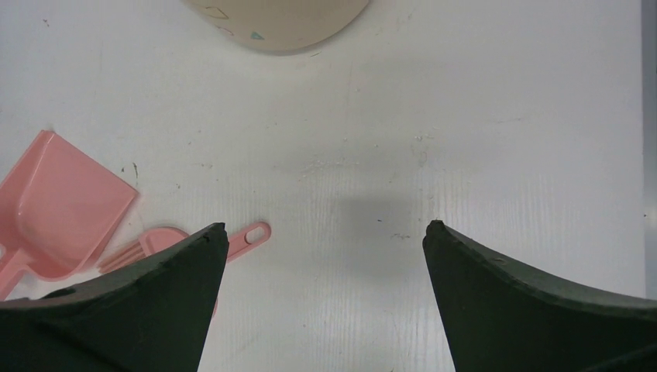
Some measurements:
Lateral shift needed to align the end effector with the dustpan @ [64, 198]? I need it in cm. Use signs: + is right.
-30.1
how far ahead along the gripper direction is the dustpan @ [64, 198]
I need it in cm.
15.1
